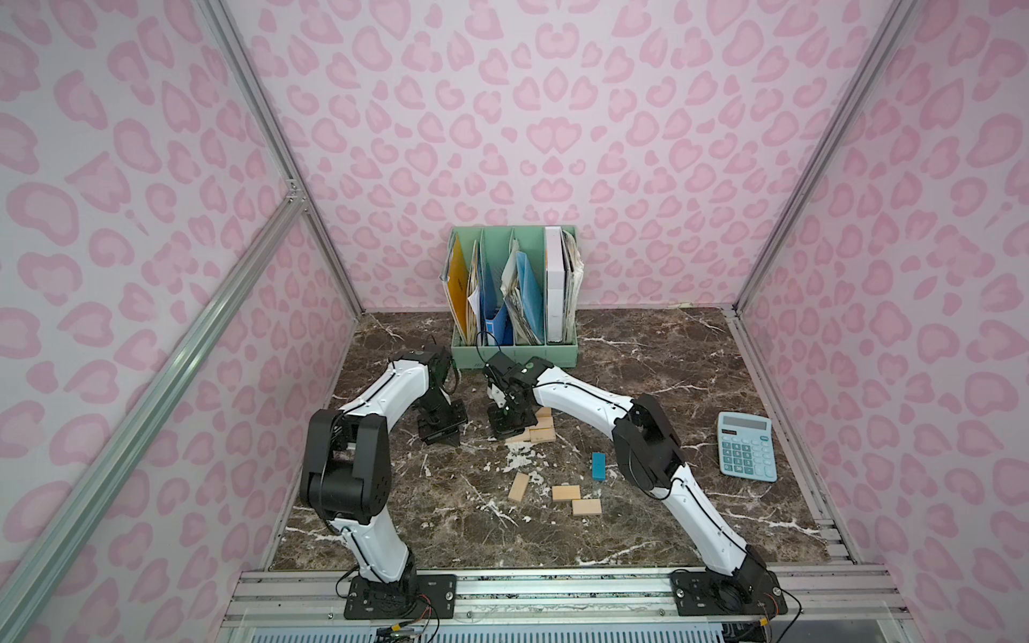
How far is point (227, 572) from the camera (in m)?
0.75
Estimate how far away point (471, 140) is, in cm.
89.9
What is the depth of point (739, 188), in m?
0.99
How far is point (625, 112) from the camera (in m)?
0.86
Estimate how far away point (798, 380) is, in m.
1.04
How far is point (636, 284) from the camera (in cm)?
121.2
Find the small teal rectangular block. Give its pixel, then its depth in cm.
(599, 461), 91.6 cm
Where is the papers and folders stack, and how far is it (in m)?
(501, 294), 0.957 m
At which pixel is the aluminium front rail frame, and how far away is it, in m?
(278, 604), 0.752 m
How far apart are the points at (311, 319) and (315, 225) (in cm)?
23.8
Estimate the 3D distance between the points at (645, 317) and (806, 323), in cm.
40.3
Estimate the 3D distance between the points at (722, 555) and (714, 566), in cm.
2.9
